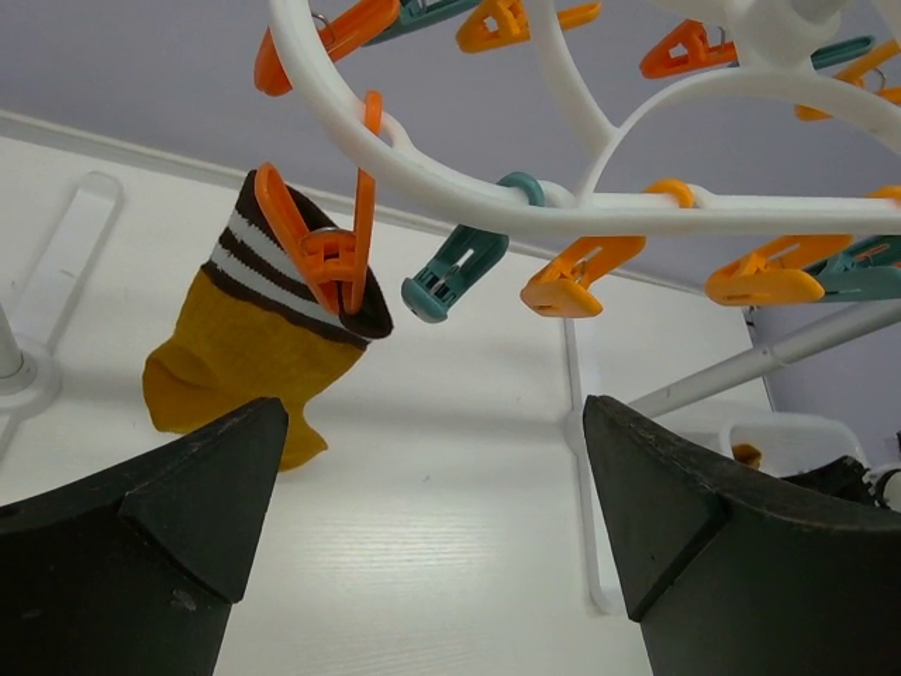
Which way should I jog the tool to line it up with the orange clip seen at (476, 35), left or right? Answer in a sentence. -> In this image, the orange clip seen at (476, 35) sits on the gripper's right.
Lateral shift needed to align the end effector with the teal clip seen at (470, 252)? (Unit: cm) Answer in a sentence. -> The left/right displacement of the teal clip seen at (470, 252) relative to the tool tip is 1.1 cm right.
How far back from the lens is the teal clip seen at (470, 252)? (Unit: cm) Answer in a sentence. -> The z-distance from the camera to the teal clip seen at (470, 252) is 16.4 cm.
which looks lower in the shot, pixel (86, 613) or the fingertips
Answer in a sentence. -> Pixel (86, 613) is lower in the shot.
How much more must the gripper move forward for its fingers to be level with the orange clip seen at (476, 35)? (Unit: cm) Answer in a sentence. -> To be level with the orange clip seen at (476, 35), the gripper must still advance 15.4 cm.
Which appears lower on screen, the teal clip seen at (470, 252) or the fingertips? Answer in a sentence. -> In the shot, the fingertips appear lower than the teal clip seen at (470, 252).
